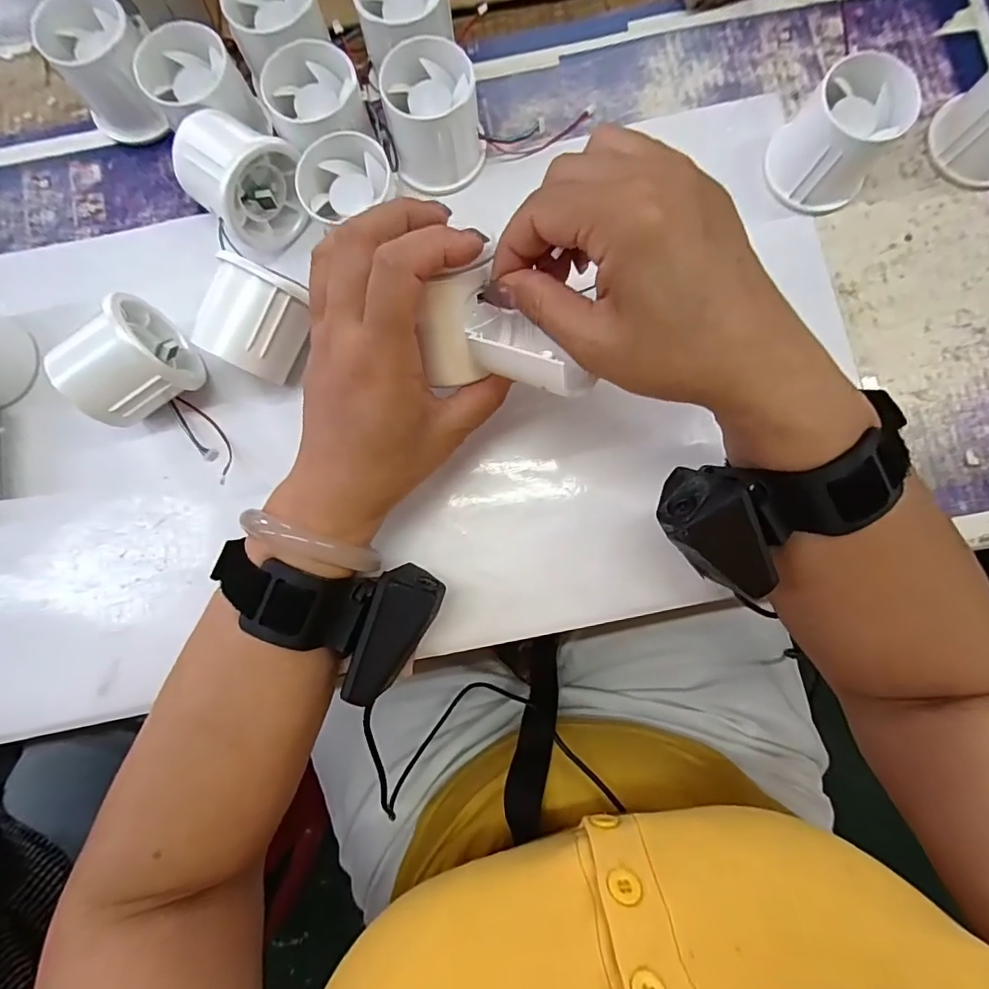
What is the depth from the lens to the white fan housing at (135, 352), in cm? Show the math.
Edges: (105, 297), (197, 390)
Physical span parallel to the image plane ≈ 7.3 cm
Span in pixels = √((197 - 105)² + (390 - 297)²) = 131 px
Focal length ≈ 500 px
Distance from the camera = focal length · physical span / span in pixels = 500 · 7.3 / 131 = 27.9 cm
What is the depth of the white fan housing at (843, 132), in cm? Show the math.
Edges: (902, 61), (781, 202)
Physical span parallel to the image plane ≈ 10.4 cm
Span in pixels = √((902 - 781)² + (202 - 61)²) = 186 px
Distance from the camera = focal length · physical span / span in pixels = 500 · 10.4 / 186 = 28.0 cm
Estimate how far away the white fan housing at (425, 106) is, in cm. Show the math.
Edges: (416, 37), (451, 193)
Physical span parallel to the image plane ≈ 9.3 cm
Span in pixels = √((451 - 416)² + (193 - 37)²) = 160 px
Distance from the camera = focal length · physical span / span in pixels = 500 · 9.3 / 160 = 29.1 cm
